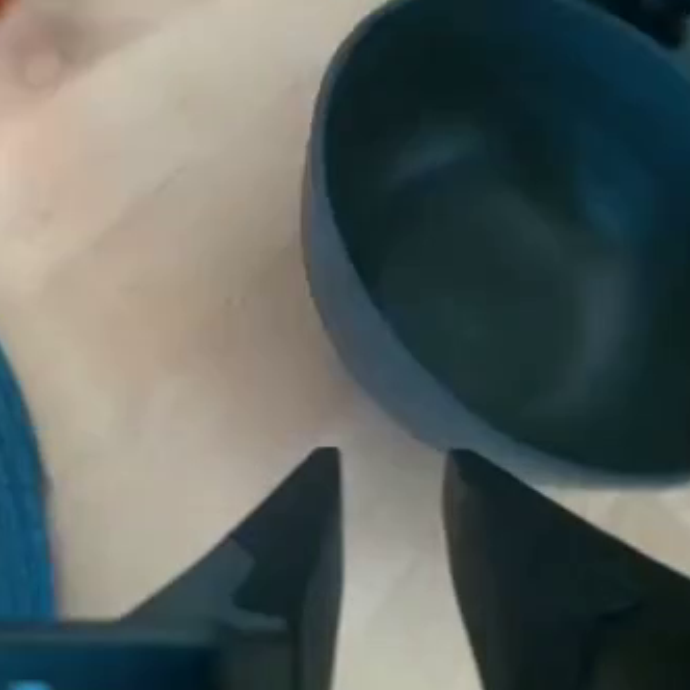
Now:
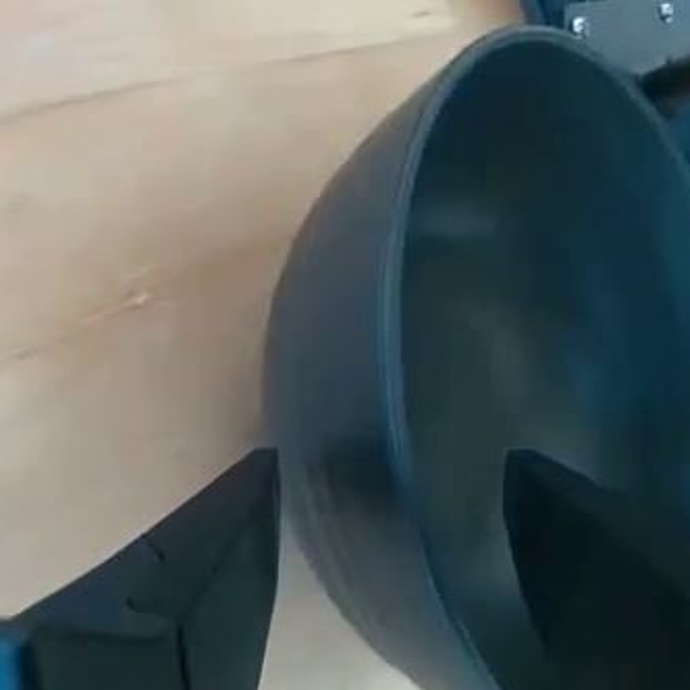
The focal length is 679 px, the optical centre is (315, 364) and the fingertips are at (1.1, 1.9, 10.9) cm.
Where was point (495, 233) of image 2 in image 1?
[478, 145]
